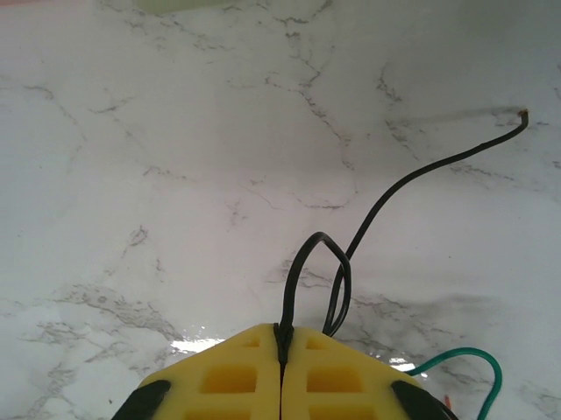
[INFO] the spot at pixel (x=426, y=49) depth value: 16.1 cm.
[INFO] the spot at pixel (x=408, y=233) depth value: 17.1 cm.
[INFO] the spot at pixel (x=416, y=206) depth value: 16.9 cm.
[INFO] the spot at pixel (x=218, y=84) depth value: 17.6 cm.
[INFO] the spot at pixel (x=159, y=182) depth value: 18.6 cm.
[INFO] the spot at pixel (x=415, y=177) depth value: 16.8 cm.
